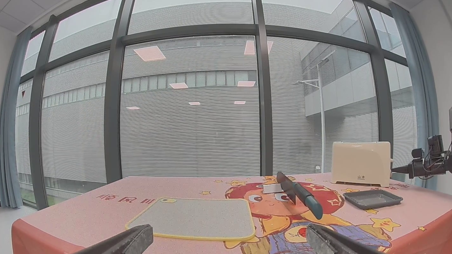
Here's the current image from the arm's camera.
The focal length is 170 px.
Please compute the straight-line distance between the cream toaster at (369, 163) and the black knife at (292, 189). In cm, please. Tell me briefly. Around 36.6 centimeters, point to point.
